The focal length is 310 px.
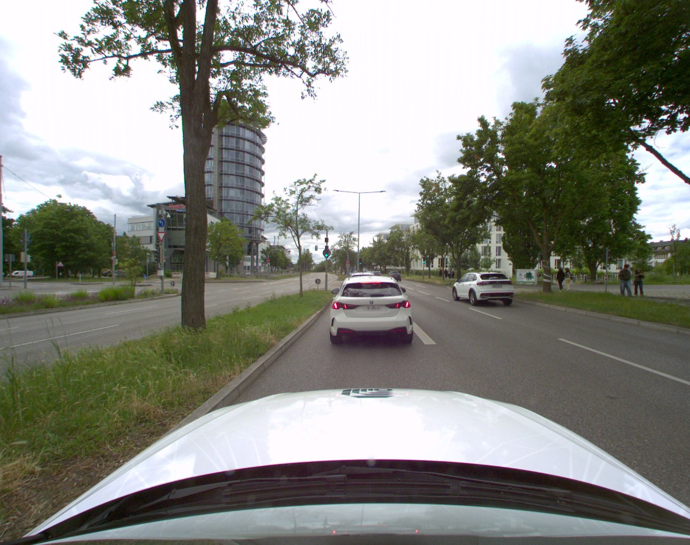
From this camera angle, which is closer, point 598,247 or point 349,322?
point 349,322

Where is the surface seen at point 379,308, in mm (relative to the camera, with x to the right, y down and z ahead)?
(721, 721, 6332)

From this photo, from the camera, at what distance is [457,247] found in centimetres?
3098

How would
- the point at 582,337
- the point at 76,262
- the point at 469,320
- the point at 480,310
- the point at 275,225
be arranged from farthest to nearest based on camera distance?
the point at 76,262 > the point at 275,225 > the point at 480,310 > the point at 469,320 > the point at 582,337

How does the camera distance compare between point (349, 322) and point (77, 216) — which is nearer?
point (349, 322)

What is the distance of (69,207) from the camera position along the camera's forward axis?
50.9 metres

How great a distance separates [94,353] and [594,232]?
35.9m

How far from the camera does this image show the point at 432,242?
37.5 m

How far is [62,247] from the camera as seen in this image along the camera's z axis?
162ft

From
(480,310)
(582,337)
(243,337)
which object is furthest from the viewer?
(480,310)

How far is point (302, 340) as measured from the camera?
7246mm

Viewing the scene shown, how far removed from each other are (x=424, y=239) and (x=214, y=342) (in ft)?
113

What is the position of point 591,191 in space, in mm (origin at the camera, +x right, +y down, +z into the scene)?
(11198, -3601, 13412)

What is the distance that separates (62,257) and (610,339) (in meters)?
67.0

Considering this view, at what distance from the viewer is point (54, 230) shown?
164ft

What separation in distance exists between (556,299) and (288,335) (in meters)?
11.8

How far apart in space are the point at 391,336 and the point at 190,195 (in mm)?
5052

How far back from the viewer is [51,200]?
5444 centimetres

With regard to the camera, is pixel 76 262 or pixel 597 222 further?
pixel 76 262

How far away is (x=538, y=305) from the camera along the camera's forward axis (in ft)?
41.6

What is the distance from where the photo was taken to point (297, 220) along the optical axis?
15717 millimetres

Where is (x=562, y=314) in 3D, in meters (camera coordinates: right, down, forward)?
(7.37, 1.42, 10.08)

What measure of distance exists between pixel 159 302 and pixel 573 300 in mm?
21513
